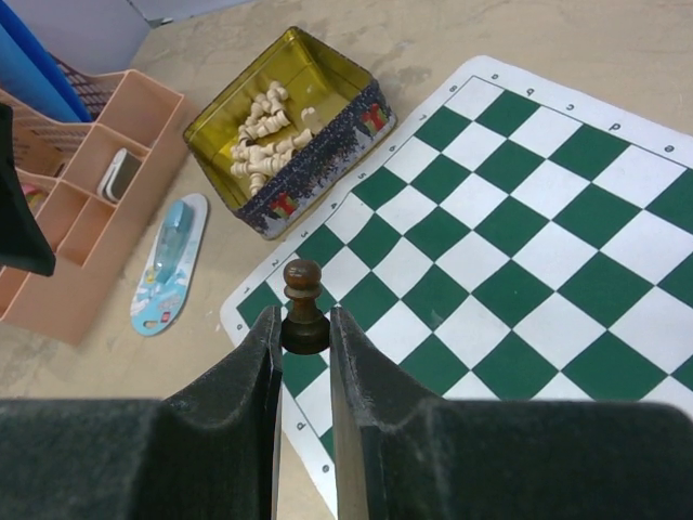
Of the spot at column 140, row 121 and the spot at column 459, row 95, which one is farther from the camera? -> the spot at column 140, row 121
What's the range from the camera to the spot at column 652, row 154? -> 32.1 cm
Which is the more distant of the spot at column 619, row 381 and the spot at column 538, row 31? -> the spot at column 538, row 31
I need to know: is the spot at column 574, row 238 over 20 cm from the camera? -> yes
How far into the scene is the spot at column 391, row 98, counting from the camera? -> 45.8 cm
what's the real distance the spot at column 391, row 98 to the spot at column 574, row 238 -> 22.6 cm
